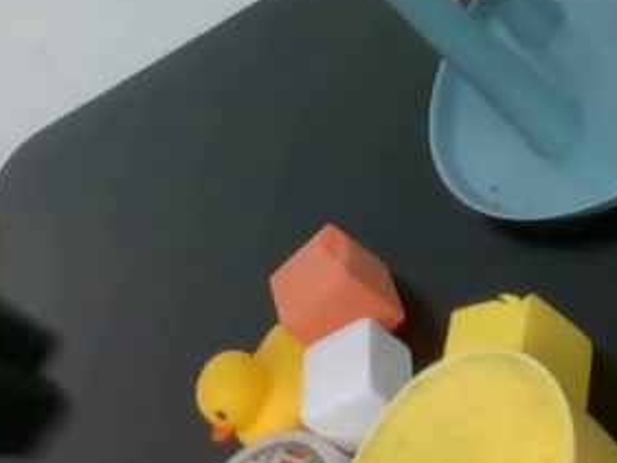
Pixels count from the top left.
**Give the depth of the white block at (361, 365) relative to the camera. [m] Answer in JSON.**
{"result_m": 0.436}

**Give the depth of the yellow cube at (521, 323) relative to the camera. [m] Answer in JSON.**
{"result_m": 0.393}

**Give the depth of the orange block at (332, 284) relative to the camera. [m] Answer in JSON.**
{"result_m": 0.464}

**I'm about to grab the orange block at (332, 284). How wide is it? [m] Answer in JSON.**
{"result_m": 0.043}

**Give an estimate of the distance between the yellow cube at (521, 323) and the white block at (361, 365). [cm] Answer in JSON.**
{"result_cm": 6.8}

